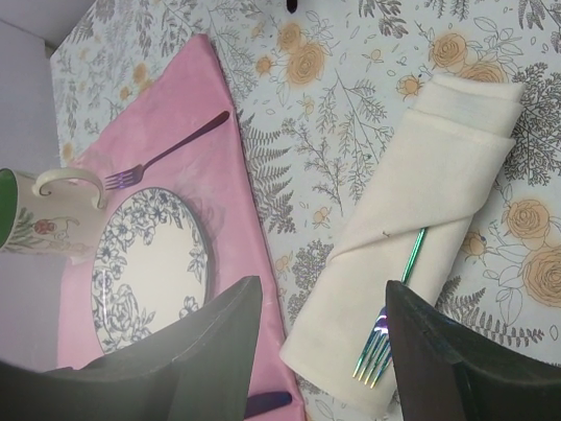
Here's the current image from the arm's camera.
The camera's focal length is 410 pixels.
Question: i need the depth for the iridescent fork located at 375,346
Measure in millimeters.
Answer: I'd estimate 300 mm.

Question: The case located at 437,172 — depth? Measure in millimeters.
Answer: It's about 277 mm away.

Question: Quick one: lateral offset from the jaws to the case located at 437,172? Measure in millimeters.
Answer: Something like 76 mm right.

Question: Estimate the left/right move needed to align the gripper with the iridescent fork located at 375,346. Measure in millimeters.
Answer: Around 38 mm right.

